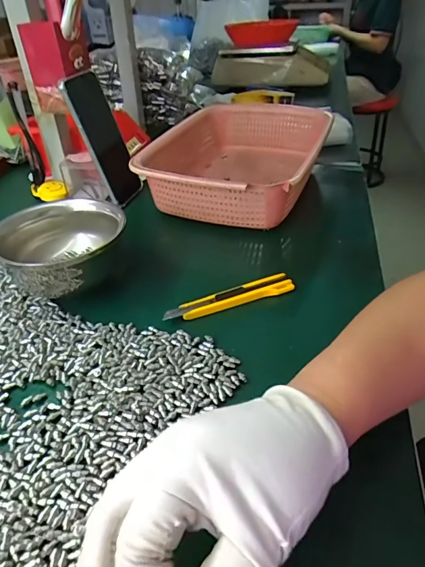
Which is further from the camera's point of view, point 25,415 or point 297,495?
point 25,415

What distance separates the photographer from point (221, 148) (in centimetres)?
69.6

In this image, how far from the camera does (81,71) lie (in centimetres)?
50.1

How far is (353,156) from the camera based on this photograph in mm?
684

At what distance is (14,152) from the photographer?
0.686m

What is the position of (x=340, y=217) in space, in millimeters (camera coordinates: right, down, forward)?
(166, -85, 523)

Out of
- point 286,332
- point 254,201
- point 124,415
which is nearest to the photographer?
point 124,415

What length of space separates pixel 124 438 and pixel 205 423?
0.118 metres

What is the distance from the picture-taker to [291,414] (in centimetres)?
19.2

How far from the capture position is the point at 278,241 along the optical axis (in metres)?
0.475

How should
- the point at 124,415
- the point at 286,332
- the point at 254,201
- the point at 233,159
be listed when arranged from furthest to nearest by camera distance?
the point at 233,159, the point at 254,201, the point at 286,332, the point at 124,415

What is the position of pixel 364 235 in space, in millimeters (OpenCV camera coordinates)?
(182, -58, 482)

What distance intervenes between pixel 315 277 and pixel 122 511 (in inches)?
12.39

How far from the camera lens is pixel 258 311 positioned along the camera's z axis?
38.0 centimetres

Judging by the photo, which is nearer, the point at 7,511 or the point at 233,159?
the point at 7,511

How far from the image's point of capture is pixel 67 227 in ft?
1.401

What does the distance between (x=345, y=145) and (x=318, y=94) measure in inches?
21.60

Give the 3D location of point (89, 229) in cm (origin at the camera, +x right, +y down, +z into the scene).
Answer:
(-13.2, -5.8, 43.0)

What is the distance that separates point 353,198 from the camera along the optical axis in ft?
1.848

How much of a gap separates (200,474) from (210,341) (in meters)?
0.185

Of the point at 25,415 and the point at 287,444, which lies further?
the point at 25,415

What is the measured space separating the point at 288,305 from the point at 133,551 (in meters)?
0.272

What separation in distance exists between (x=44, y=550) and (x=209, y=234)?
1.178 feet
